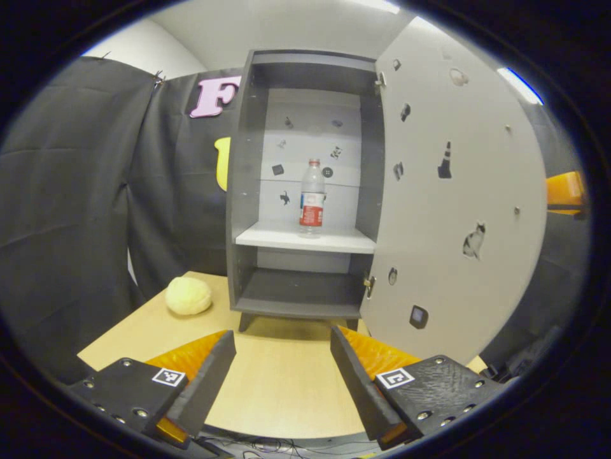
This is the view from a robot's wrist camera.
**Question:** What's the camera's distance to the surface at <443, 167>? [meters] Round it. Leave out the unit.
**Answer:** 0.23

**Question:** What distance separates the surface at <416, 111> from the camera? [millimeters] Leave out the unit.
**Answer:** 266

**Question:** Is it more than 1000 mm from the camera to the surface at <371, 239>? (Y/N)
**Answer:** N

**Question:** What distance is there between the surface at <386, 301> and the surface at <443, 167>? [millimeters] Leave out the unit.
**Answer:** 313

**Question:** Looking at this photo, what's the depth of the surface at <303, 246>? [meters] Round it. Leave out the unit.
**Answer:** 0.49

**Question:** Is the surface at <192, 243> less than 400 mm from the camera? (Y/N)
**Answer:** N

